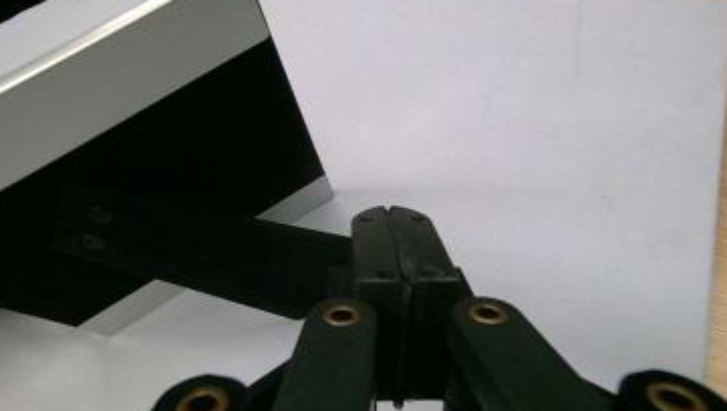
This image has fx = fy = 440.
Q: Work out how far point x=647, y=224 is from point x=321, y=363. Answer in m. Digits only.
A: 0.222
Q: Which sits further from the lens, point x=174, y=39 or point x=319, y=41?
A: point x=319, y=41
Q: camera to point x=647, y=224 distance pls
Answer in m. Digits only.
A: 0.224
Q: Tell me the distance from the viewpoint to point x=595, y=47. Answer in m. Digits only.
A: 0.304
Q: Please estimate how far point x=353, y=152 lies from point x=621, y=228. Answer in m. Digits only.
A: 0.161
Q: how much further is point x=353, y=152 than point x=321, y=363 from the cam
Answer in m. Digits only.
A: 0.233
